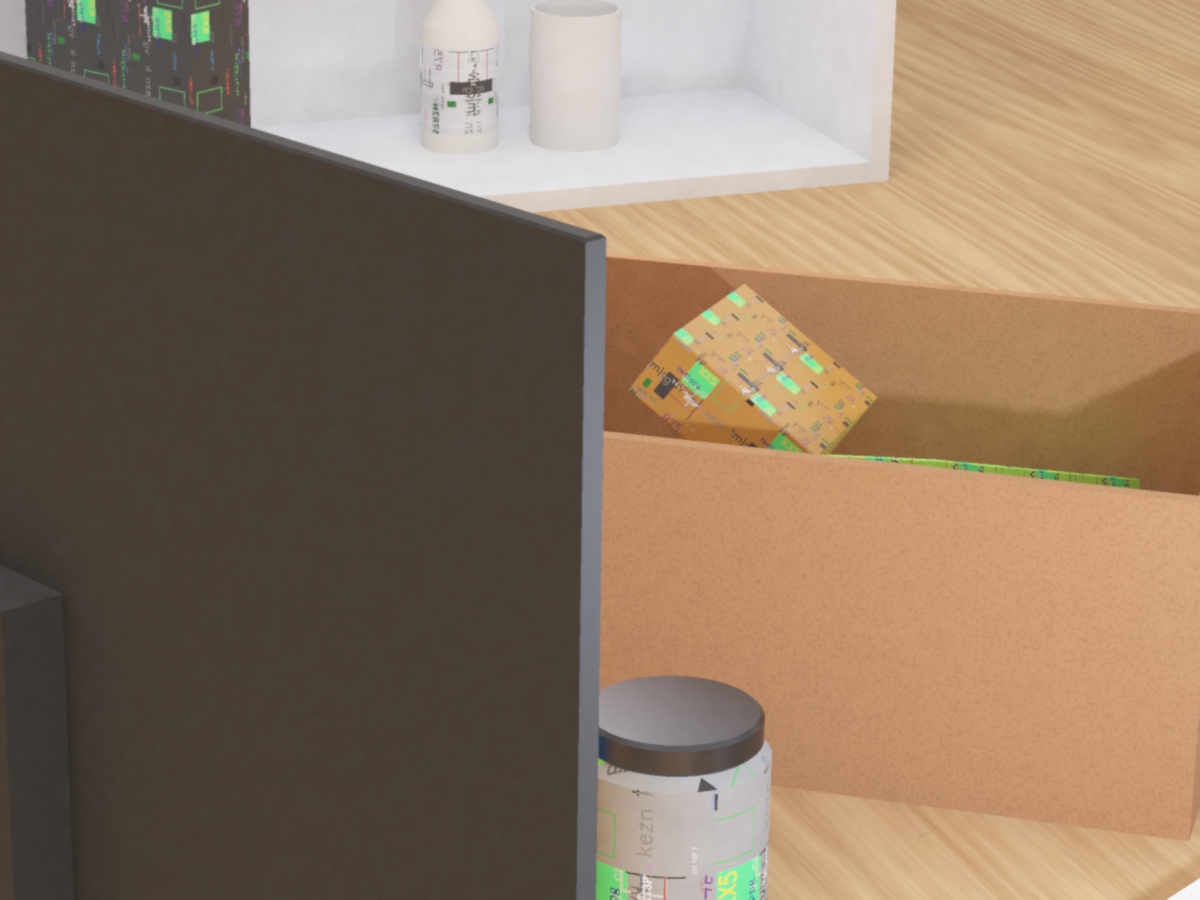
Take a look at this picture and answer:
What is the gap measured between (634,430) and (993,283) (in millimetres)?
590

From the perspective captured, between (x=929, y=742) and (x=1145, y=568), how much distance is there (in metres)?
0.140

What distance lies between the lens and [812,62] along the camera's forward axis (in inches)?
112.98

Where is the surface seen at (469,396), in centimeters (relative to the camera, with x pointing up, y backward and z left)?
(1.6, -104.0, 3.8)

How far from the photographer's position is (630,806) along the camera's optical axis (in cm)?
155.3

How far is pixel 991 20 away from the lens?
3.336 metres

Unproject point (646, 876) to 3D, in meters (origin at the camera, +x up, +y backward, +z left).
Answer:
(-0.186, -1.561, -0.020)

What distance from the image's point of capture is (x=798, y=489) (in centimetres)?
168.9

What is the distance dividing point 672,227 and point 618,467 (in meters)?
0.970

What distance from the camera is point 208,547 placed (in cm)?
115.2

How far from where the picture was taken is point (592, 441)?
3.316 feet

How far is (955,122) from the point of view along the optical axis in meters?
2.974

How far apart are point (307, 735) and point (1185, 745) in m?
0.655

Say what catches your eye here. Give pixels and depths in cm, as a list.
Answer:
- jar (682,791): 154.7 cm

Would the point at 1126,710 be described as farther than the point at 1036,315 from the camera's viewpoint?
No

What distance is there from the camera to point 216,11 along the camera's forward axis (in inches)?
102.04

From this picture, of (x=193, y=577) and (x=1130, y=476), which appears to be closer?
(x=193, y=577)

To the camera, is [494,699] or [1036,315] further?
[1036,315]
